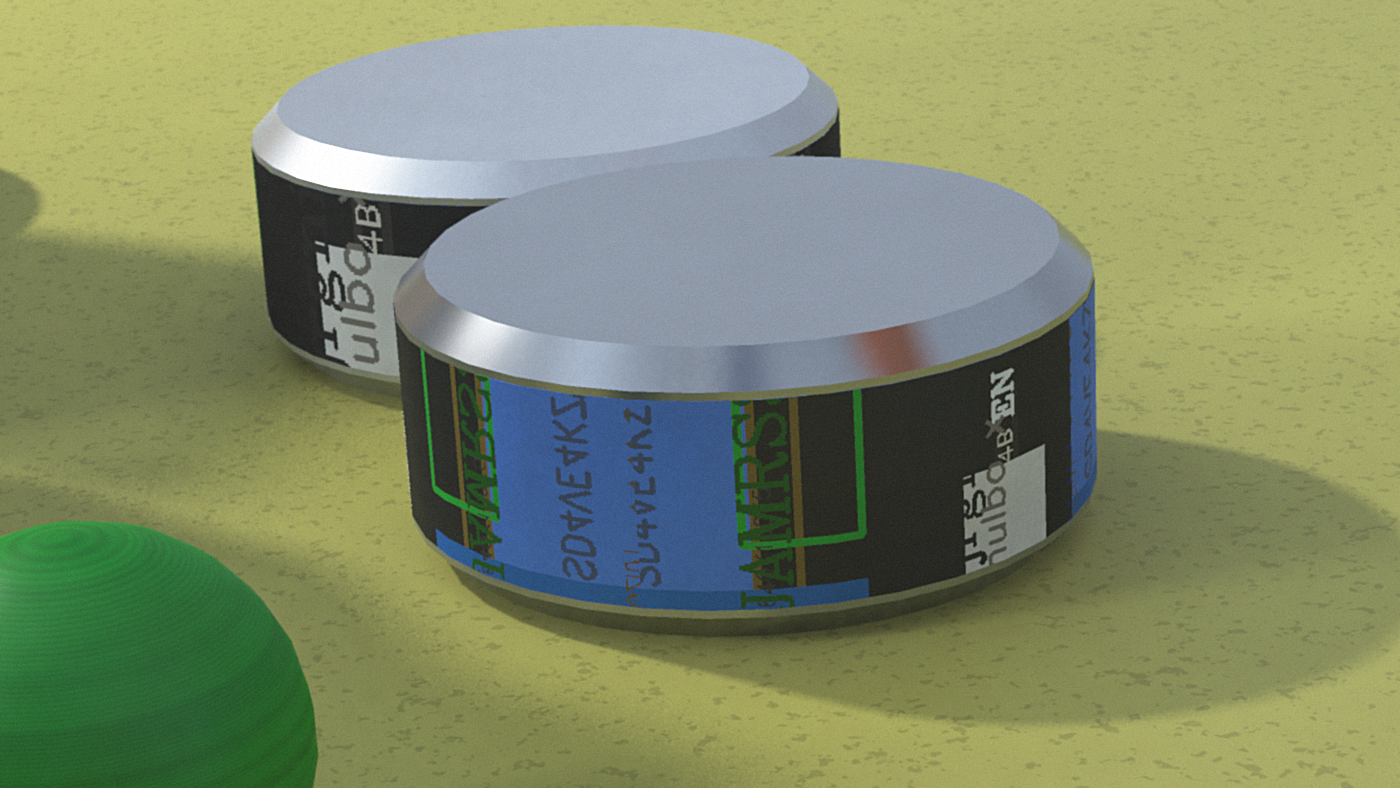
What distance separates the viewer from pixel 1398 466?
412 mm

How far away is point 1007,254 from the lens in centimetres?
38.8

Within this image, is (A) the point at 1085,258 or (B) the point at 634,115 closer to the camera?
(A) the point at 1085,258

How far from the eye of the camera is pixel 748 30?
65.2 cm

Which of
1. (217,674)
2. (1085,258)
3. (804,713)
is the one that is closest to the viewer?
(217,674)

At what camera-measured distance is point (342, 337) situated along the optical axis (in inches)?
17.85

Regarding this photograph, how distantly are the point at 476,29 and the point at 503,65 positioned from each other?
17.9cm

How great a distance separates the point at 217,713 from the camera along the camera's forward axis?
289 mm

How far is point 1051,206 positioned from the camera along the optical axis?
0.527 m

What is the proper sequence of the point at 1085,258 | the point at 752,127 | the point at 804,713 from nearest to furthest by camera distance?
the point at 804,713 < the point at 1085,258 < the point at 752,127

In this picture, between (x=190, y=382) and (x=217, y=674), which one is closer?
(x=217, y=674)

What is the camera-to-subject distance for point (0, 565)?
0.961 ft

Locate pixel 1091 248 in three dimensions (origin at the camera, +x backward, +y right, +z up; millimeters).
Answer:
(-505, 60, 22)

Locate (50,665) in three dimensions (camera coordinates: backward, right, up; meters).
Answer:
(-0.284, -0.056, -0.024)

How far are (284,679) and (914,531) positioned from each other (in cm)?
9.5

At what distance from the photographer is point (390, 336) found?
0.448m

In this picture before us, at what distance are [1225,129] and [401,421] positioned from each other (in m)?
0.183

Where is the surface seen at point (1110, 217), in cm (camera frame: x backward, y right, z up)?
(-52.0, 6.5, 2.8)

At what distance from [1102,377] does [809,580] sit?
0.096m

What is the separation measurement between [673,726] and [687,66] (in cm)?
15.5

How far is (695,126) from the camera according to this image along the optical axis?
0.450 meters

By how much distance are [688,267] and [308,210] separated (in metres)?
0.082
